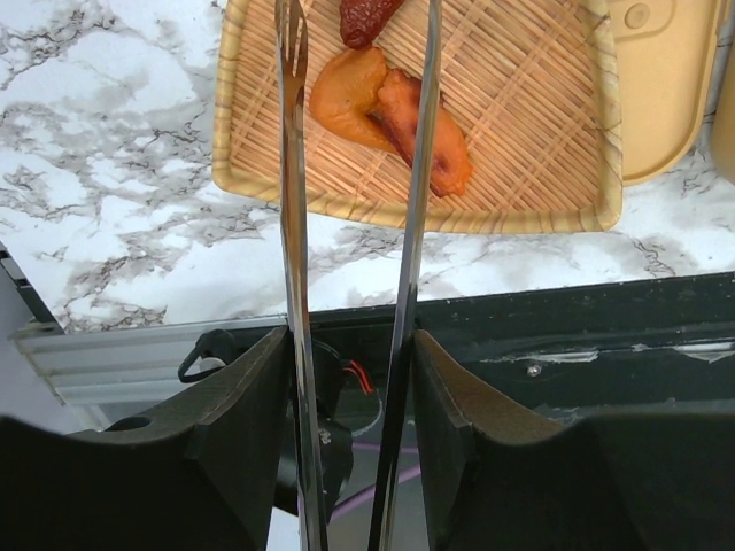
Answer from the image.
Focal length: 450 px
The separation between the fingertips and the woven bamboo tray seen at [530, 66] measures 18.2 centimeters.
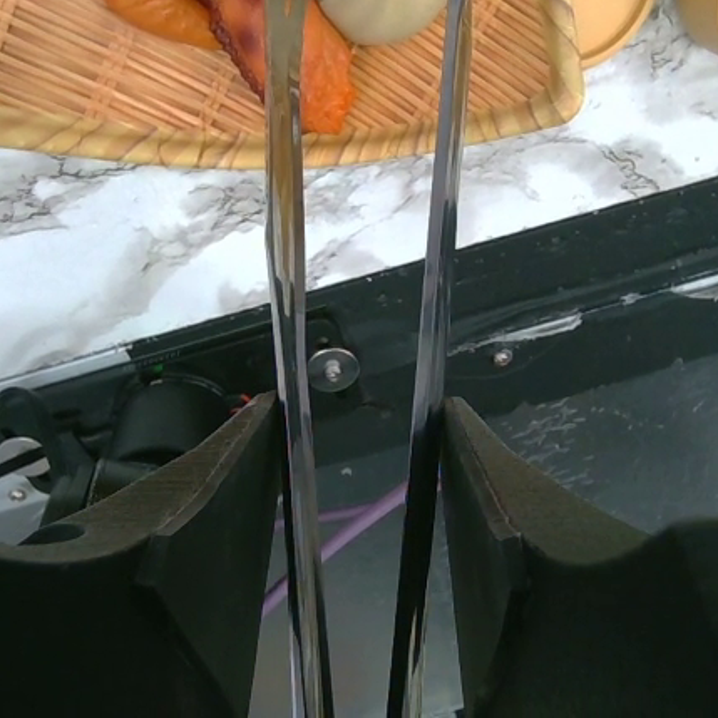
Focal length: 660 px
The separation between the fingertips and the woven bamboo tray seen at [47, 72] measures 18.9 centimeters.
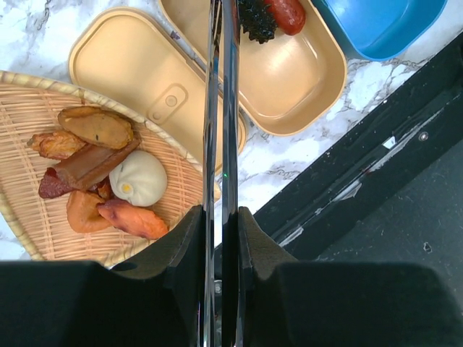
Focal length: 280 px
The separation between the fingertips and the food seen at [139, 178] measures 15.0 centimeters.
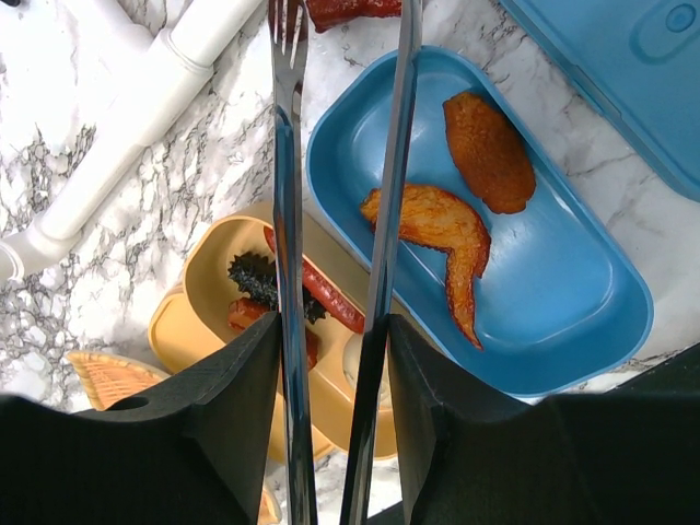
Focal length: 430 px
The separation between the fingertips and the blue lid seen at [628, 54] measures 17.7 centimeters.
